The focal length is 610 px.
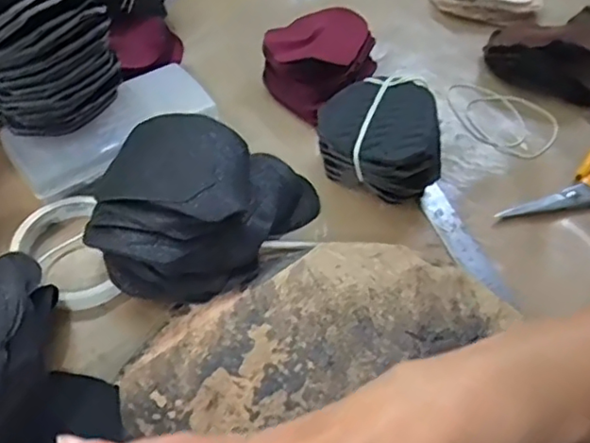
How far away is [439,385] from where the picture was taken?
30.3 cm

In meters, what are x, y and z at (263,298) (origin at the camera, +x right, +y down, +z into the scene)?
(-0.022, 0.055, 0.434)

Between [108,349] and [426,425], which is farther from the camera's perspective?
[108,349]

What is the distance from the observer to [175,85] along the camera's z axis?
0.503 m

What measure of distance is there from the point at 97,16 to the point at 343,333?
0.285 metres

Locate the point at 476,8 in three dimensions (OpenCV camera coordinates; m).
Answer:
(0.194, -0.227, 0.643)

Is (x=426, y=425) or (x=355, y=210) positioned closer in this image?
(x=426, y=425)

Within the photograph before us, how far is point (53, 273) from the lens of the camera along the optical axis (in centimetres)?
45.1

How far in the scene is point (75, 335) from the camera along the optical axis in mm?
423

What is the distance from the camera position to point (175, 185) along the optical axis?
418mm

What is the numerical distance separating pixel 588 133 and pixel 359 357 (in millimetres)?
326

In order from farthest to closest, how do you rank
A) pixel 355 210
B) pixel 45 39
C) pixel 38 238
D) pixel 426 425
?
1. pixel 355 210
2. pixel 38 238
3. pixel 45 39
4. pixel 426 425

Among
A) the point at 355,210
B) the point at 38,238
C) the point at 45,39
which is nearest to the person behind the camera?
the point at 45,39

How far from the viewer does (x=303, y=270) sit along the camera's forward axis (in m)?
0.448

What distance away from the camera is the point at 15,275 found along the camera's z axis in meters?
0.362

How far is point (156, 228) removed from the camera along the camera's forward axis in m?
0.403

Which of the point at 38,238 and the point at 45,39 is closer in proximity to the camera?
the point at 45,39

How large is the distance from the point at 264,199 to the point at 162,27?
0.196 meters

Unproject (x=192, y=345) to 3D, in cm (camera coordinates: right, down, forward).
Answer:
(-6.9, 8.2, 40.8)

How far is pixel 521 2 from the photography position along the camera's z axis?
0.634 m

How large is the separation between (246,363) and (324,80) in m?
0.267

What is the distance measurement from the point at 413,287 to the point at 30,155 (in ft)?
0.985

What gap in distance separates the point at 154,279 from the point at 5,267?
9.3 centimetres
